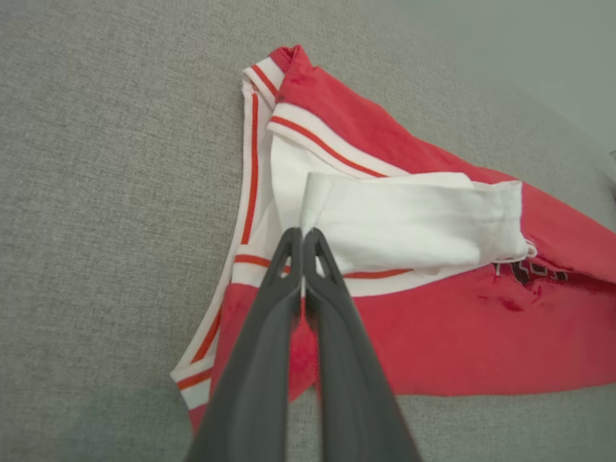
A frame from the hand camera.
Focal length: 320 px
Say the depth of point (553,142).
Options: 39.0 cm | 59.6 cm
39.0 cm
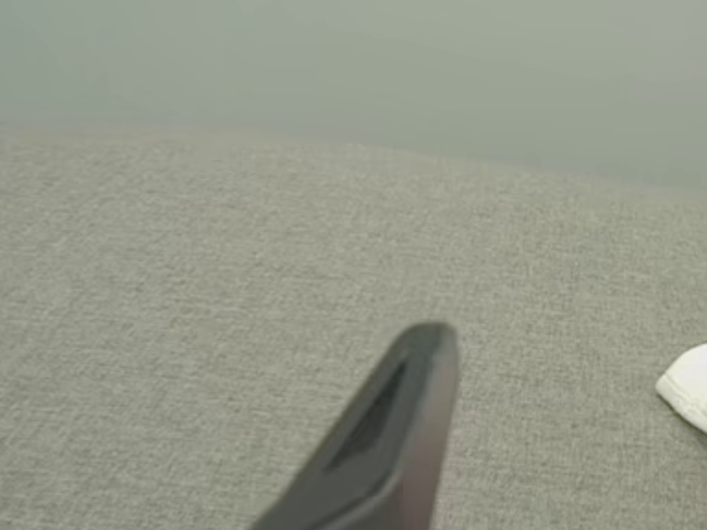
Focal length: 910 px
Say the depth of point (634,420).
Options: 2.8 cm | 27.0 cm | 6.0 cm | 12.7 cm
27.0 cm
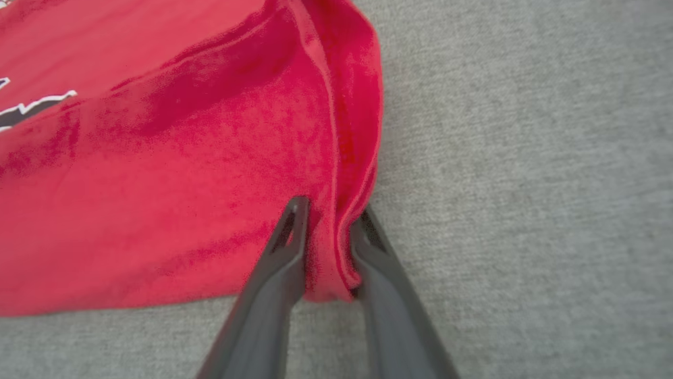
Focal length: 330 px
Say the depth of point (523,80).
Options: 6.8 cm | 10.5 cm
10.5 cm
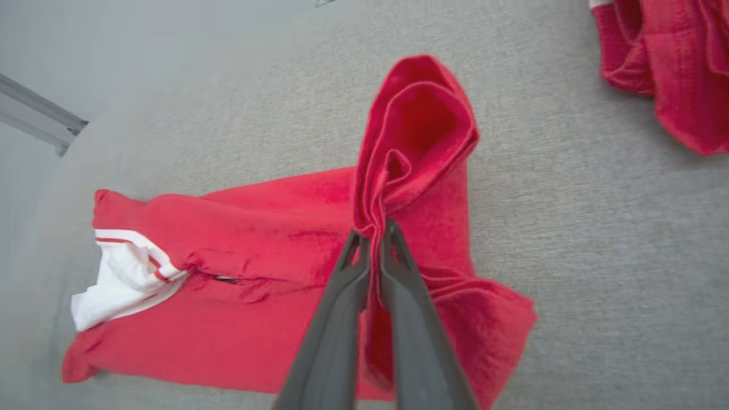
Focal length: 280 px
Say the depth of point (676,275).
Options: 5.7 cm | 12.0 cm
12.0 cm
